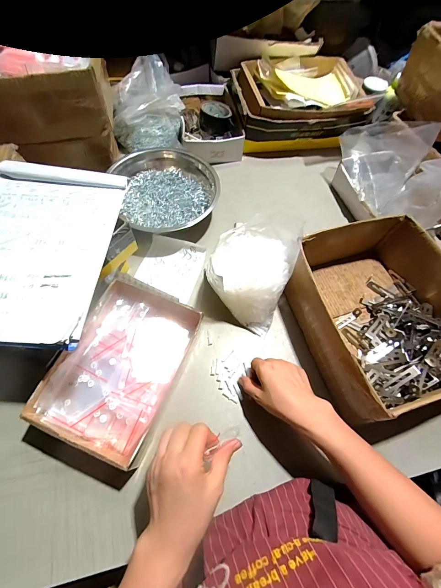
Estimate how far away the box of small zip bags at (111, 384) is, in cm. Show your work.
Opposite edges: (154, 289), (76, 447)
Physical span ≈ 29.3 cm
Span in pixels = √((154 − 76)² + (447 − 289)²) = 176 px
Focal length ≈ 280 px
Distance = focal length × physical span ÷ span in pixels = 280 × 29.3 ÷ 176 = 46.6 cm
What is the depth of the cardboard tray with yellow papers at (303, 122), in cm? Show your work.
Opposite edges: (238, 108), (376, 99)
Physical span ≈ 39.0 cm
Span in pixels = √((376 − 238)² + (108 − 99)²) = 138 px
Distance = focal length × physical span ÷ span in pixels = 280 × 39.0 ÷ 138 = 79.1 cm
